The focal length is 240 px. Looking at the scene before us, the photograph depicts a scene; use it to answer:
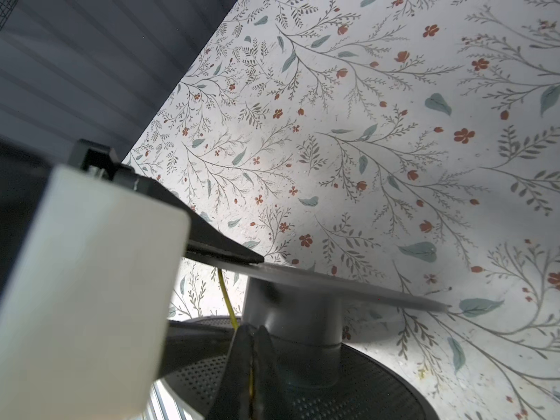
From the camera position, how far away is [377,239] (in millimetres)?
282

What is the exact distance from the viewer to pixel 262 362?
7.2 cm

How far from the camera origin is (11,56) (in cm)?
35.1

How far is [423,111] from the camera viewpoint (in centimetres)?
29.5

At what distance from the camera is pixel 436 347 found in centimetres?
24.2

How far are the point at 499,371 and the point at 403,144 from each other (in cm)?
21.5

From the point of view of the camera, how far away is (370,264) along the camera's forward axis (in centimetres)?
27.9

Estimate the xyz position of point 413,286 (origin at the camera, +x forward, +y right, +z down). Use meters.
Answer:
(0.260, 0.134, 0.072)

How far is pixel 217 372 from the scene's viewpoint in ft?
0.45

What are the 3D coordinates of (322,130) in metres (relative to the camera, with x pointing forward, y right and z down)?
(0.341, 0.058, -0.106)

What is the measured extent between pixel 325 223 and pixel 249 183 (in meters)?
0.14

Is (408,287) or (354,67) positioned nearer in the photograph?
(408,287)

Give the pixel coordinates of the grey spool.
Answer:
(292, 327)

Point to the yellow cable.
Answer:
(226, 298)

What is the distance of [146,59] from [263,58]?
28.3cm

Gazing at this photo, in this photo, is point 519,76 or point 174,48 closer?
point 519,76

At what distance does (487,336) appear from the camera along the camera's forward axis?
0.23 meters

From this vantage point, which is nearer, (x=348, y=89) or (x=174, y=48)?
(x=348, y=89)

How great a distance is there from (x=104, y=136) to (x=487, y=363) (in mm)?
737
